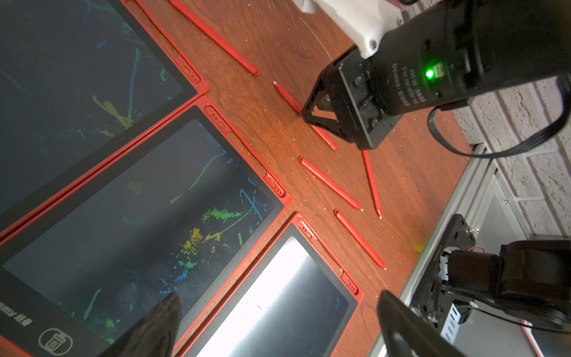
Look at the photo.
Q1. tool tip to the tablet at 157,228, distance please
1) 24.8 cm
2) 13.7 cm
A1. 2) 13.7 cm

Q2. To grab the red stylus at 340,216, do I steer left or right?
1) left
2) right
A2. 2) right

Q3. What's the remaining forward stroke to the red stylus at 340,216?
1) 5.7 cm
2) 9.3 cm
3) 3.5 cm
4) 15.2 cm
A3. 4) 15.2 cm

